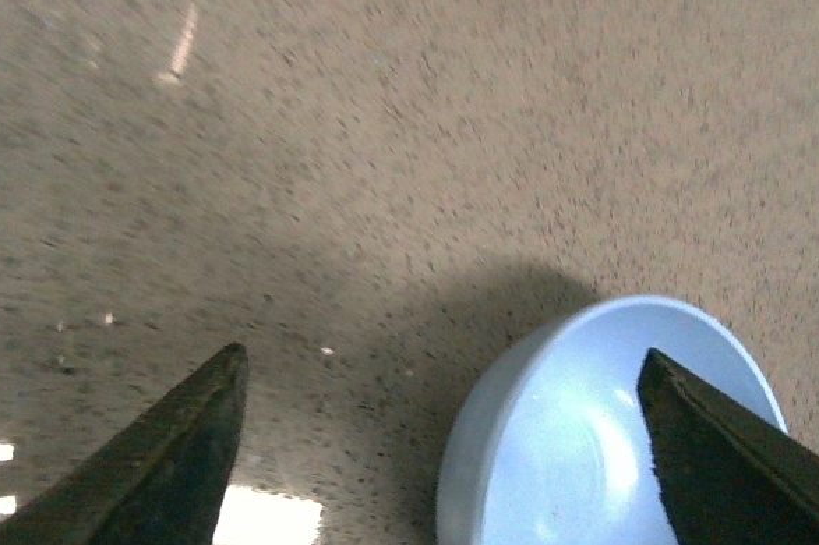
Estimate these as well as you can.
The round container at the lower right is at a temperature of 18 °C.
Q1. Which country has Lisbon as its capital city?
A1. Portugal

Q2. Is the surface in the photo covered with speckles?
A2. Yes, it's speckled

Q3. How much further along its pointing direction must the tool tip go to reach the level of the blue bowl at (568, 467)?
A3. 7.2 centimeters.

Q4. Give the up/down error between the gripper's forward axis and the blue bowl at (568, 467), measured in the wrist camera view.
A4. 11.4 centimeters down.

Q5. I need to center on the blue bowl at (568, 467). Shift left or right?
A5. Right.

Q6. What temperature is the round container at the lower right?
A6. 18 °C

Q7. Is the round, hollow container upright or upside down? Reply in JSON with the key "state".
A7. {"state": "upright"}

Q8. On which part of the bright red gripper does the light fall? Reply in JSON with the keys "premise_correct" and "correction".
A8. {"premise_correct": false, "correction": "The gripper's fingers are black, not bright red."}

